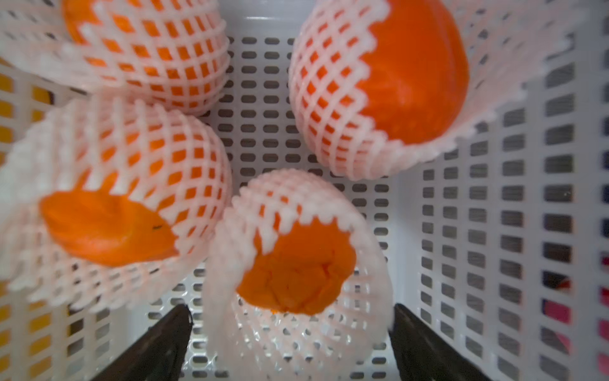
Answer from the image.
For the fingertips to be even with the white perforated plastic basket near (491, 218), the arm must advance 2.5 cm.
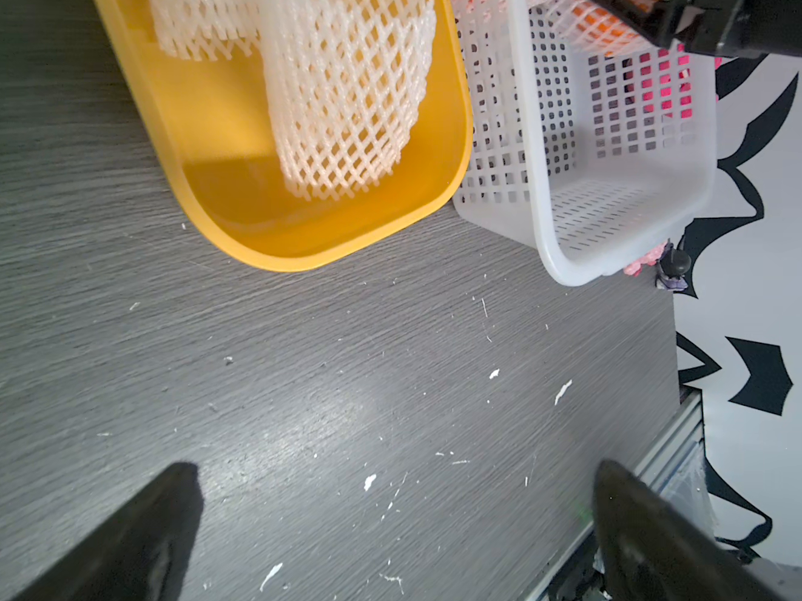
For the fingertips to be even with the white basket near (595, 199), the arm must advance 26.8 cm.
